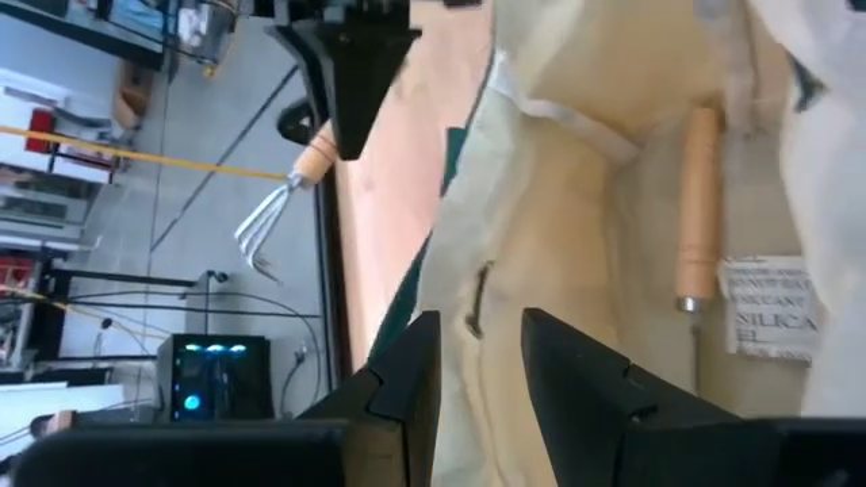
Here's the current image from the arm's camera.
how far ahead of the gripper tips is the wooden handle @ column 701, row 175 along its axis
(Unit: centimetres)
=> around 12.4 centimetres
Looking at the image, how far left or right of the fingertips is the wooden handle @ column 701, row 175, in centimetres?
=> right: 12.4 centimetres
